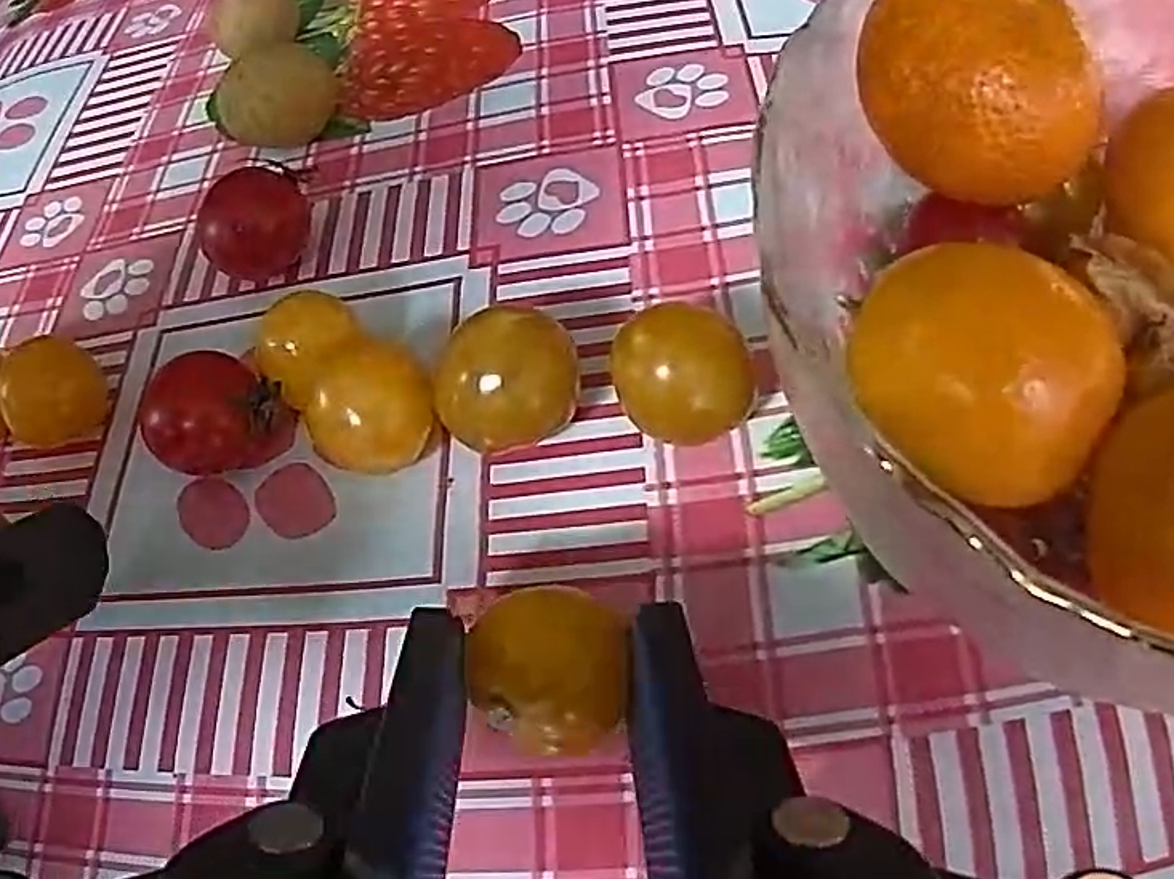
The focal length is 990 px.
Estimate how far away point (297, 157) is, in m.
0.218
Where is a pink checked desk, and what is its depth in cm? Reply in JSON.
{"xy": [966, 838], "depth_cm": 10.5}
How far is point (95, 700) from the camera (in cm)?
14.4
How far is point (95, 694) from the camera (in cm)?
14.5
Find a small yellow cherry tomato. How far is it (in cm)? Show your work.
Location: (545, 670)
Opposite edges: (548, 586), (548, 756)
Apparent span = 756 - 586 = 170 px
Actual span: about 2.1 cm
Depth = focal length * actual span / apparent span = 990 * 2.1 / 170 = 12.2 cm
